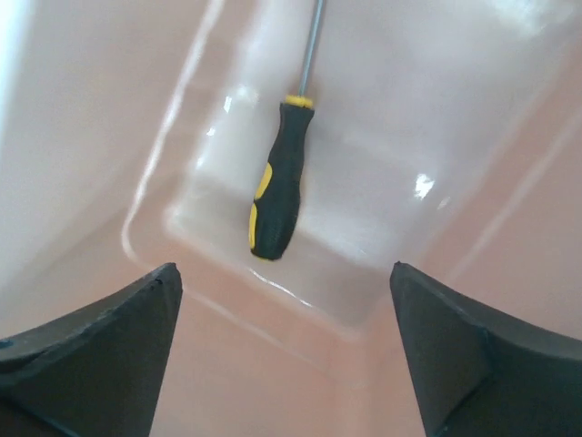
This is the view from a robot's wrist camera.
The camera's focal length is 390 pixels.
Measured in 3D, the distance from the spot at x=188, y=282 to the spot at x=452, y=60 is 0.21 m.
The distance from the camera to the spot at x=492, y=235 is 0.21 m.
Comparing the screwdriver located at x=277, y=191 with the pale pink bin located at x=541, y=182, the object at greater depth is the screwdriver.
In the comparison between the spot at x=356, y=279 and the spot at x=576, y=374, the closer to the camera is the spot at x=576, y=374.
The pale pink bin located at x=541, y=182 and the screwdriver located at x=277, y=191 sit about 0.15 m from each other.
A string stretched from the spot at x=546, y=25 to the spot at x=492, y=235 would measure 0.12 m.
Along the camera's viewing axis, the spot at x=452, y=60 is 0.23 m out.
